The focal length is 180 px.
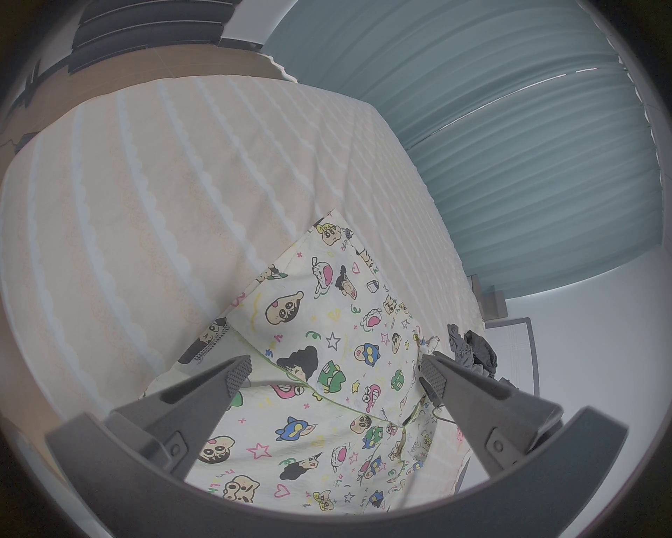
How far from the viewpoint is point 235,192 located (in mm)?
212

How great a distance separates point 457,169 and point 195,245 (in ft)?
4.92

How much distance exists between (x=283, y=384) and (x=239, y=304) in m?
0.10

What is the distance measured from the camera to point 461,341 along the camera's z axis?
2.135ft

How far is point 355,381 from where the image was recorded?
25.6 centimetres

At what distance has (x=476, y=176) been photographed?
990 millimetres

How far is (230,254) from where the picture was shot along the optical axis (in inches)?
7.50

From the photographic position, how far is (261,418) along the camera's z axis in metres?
0.15

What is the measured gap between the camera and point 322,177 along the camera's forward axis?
0.34 metres

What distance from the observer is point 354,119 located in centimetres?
56.2

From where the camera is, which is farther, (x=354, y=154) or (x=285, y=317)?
(x=354, y=154)

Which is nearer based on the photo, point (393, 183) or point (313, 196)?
point (313, 196)

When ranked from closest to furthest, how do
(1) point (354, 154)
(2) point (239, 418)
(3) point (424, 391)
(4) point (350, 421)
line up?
(2) point (239, 418) < (4) point (350, 421) < (3) point (424, 391) < (1) point (354, 154)

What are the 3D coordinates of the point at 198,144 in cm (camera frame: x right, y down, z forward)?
(-19.2, -17.4, 18.4)

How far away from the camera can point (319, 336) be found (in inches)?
9.12

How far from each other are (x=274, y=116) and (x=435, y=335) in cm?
73.1

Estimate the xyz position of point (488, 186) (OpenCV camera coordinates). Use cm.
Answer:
(109.3, -58.6, 98.4)

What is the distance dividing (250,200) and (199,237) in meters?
0.09

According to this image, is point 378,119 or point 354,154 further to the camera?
point 378,119

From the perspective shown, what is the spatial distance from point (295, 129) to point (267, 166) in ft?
0.51

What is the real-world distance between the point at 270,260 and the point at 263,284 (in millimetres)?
42

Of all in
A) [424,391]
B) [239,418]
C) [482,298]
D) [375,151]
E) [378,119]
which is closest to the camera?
[239,418]

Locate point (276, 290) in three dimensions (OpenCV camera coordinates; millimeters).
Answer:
(-66, 25, 197)
